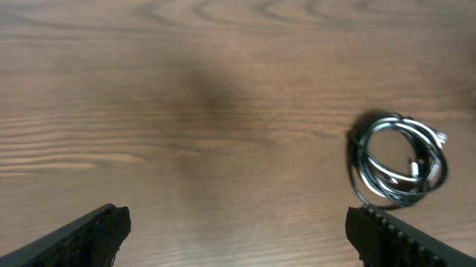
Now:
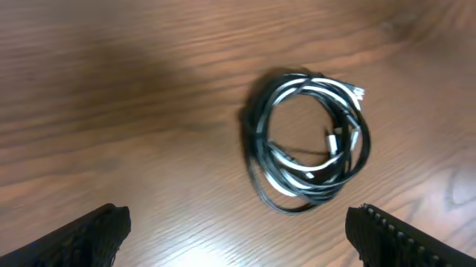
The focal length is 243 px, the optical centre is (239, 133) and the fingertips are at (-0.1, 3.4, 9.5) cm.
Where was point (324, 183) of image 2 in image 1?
[406, 191]
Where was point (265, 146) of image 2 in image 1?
[364, 153]
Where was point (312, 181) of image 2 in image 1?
[396, 187]
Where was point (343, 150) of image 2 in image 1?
[423, 176]
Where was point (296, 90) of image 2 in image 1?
[390, 125]
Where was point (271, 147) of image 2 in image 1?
[368, 154]
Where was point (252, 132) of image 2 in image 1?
[356, 142]
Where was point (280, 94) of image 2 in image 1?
[379, 125]
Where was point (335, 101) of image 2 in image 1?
[420, 138]
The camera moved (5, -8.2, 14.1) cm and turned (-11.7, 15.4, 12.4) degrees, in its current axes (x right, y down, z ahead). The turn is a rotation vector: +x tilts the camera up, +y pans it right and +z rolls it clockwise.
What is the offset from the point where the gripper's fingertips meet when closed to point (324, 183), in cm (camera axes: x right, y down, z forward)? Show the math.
Match in image 1: (406, 191)
Lens distortion: small
Without the rotation = (406, 191) rotated by (11.7, -15.4, -12.4) degrees = (324, 111)
Shift in y = 111 - 183 = -72 px
Pixels from centre = 111 - 133 = -22 px
Depth = (focal length * move down - pixels from centre * move ahead) / shift = (243 * (-8.2) - (-22) * 14.1) / (-72) = (-1992.6 - (-310.2)) / (-72) = -1682.4 / (-72) = 23.4 cm
Right of the camera = (x - centre x) * depth / focal length = (324 - 239) * 23.4 / 243 = 8.2 cm
Down from the camera = (y - centre y) * depth / focal length = (183 - 133) * 23.4 / 243 = 4.8 cm
Offset = (right, down, depth) - fingertips = (8.2, 4.8, 23.4) - (-0.1, 3.4, 9.5) = (8.3, 1.4, 13.9) cm
If I closed now, would that point be between the fingertips? no
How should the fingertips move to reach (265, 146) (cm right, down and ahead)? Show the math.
Match in image 1: (364, 153)
Lens distortion: small
Without the rotation = (364, 153) rotated by (11.7, -15.4, -12.4) degrees = (287, 85)
Shift in y = 85 - 146 = -61 px
Pixels from centre = 85 - 133 = -48 px
Depth = (focal length * move down - pixels from centre * move ahead) / shift = (243 * (-8.2) - (-48) * 14.1) / (-61) = (-1992.6 - (-676.8)) / (-61) = -1315.8 / (-61) = 21.6 cm
Right of the camera = (x - centre x) * depth / focal length = (265 - 239) * 21.6 / 243 = 2.3 cm
Down from the camera = (y - centre y) * depth / focal length = (146 - 133) * 21.6 / 243 = 1.2 cm
Offset = (right, down, depth) - fingertips = (2.3, 1.2, 21.6) - (-0.1, 3.4, 9.5) = (2.4, -2.2, 12.1) cm
If I closed now, would that point be between the fingertips? no
